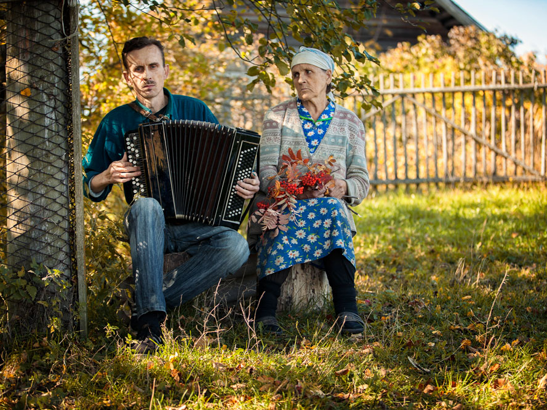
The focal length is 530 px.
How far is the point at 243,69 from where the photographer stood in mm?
8988

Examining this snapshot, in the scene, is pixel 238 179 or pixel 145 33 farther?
pixel 145 33

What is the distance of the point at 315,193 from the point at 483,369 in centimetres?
142

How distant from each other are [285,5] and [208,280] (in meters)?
2.21

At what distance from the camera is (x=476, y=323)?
353cm

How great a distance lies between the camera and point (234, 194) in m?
3.40

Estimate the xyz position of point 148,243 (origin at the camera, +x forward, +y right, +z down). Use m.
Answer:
(3.11, -0.73, 0.22)

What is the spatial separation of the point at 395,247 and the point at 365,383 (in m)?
3.03

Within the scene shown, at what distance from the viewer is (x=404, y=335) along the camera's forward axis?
3.29 metres

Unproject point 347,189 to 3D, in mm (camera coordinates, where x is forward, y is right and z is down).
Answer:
(3524, 491, -106)

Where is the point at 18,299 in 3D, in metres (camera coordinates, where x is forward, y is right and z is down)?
(2.89, -1.39, 0.51)

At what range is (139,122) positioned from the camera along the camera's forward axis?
3.54 m

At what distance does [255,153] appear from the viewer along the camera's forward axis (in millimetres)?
3396

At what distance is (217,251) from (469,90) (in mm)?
6168

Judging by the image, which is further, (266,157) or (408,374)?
(266,157)

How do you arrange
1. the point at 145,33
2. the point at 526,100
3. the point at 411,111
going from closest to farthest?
the point at 145,33
the point at 526,100
the point at 411,111

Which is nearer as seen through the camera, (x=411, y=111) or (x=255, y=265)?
(x=255, y=265)

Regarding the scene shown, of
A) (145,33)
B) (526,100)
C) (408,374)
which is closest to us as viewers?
(408,374)

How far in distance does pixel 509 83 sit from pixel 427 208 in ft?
8.98

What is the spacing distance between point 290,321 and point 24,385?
1.59m

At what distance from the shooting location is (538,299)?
386 centimetres

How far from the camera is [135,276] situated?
10.3ft

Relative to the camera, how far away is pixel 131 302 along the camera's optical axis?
331 cm
